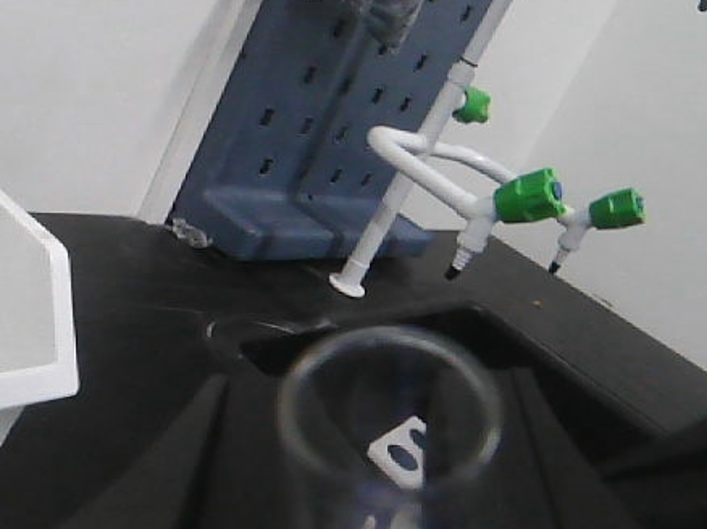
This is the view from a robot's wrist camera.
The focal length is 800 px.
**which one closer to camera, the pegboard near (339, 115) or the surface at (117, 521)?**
Of the pegboard near (339, 115) and the surface at (117, 521), the shallower in depth is the surface at (117, 521).

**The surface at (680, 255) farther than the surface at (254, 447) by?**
The additional distance from the camera to the surface at (680, 255), beyond the surface at (254, 447), is 48.8 inches.

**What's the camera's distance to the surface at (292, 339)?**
The surface at (292, 339) sits 28.8 inches from the camera.

